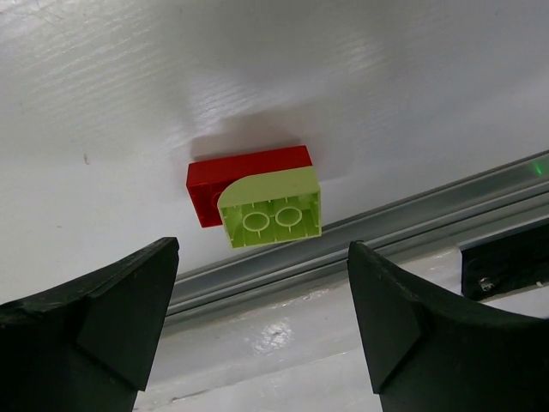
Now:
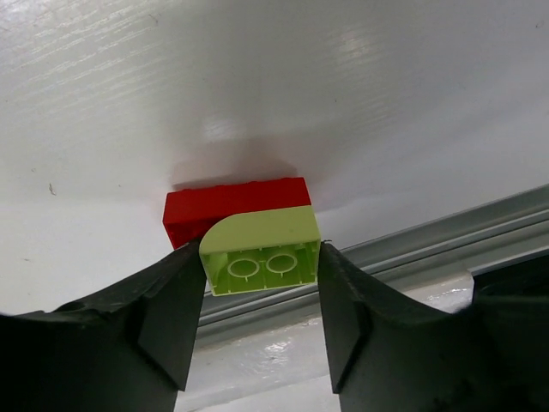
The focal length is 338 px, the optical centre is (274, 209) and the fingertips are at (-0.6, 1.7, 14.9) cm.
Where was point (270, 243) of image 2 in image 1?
[277, 196]
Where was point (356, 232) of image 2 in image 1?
[355, 202]
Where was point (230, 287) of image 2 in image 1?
[245, 240]
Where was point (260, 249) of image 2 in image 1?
[269, 201]
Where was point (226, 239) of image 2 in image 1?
[239, 196]
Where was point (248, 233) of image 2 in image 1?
[258, 190]
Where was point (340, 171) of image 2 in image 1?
[339, 141]
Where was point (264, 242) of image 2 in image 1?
[272, 196]
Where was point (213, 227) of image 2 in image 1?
[228, 187]
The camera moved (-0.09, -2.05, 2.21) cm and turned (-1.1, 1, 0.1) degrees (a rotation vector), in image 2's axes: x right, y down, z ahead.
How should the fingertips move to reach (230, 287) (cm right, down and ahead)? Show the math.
In image 1: (245, 240)
Lens distortion: small
Corrected for the turn = (245, 240) rotated by (1.1, -1, -0.1) degrees = (239, 234)
Disparity in y = 234 − 287 = -53 px
Pixels from centre = 234 − 209 = 25 px
Depth = (focal length × move down − pixels from centre × move ahead) / disparity = (338 × (-2.05) − 25 × 2.21) / (-53) = (-692.9 − 55.25) / (-53) = -748.15 / (-53) = 14.1 cm
Right of the camera = (x − centre x) × depth / focal length = (230 − 274) × 14.1 / 338 = -1.8 cm
Down from the camera = (y − centre y) × depth / focal length = (287 − 209) × 14.1 / 338 = 3.3 cm
From the fingertips = (right, down, depth) − fingertips = (-1.8, 3.3, 14.1) − (-0.6, 1.7, 14.9) = (-1.2, 1.6, -0.8) cm
If I closed now, would that point be between the fingertips? yes
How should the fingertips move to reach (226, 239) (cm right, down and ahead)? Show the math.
In image 1: (239, 196)
Lens distortion: small
Corrected for the turn = (239, 196) rotated by (1.1, -1, -0.1) degrees = (233, 190)
Disparity in y = 190 − 239 = -49 px
Pixels from centre = 190 − 209 = -19 px
Depth = (focal length × move down − pixels from centre × move ahead) / disparity = (338 × (-2.05) − (-19) × 2.21) / (-49) = (-692.9 − (-41.99)) / (-49) = -650.91 / (-49) = 13.3 cm
Right of the camera = (x − centre x) × depth / focal length = (226 − 274) × 13.3 / 338 = -1.9 cm
Down from the camera = (y − centre y) × depth / focal length = (239 − 209) × 13.3 / 338 = 1.2 cm
From the fingertips = (right, down, depth) − fingertips = (-1.9, 1.2, 13.3) − (-0.6, 1.7, 14.9) = (-1.3, -0.5, -1.6) cm
If I closed now, would that point be between the fingertips? maybe
